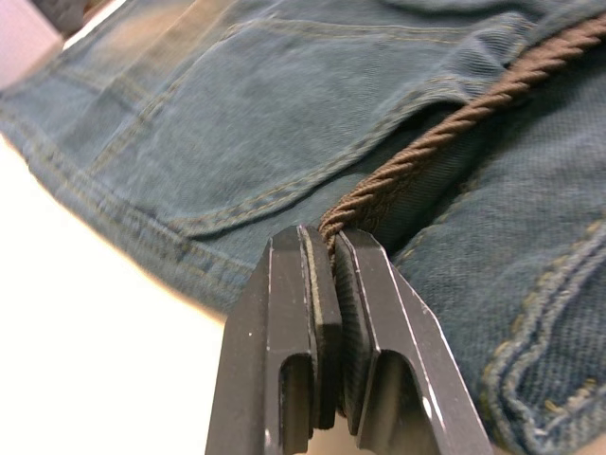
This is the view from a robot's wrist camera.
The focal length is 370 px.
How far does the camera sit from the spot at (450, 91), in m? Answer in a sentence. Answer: The camera is separated from the spot at (450, 91) by 0.110 m.
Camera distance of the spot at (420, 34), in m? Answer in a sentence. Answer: The distance from the camera to the spot at (420, 34) is 0.159 m.
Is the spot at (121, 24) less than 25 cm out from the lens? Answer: Nope.
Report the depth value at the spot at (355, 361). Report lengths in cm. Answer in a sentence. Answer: The spot at (355, 361) is at a depth of 6.1 cm.
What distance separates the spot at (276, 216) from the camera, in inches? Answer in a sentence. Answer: From where the picture was taken, the spot at (276, 216) is about 5.1 in away.
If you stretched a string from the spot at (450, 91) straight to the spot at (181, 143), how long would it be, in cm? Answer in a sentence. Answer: The actual distance between the spot at (450, 91) and the spot at (181, 143) is close to 12.5 cm.
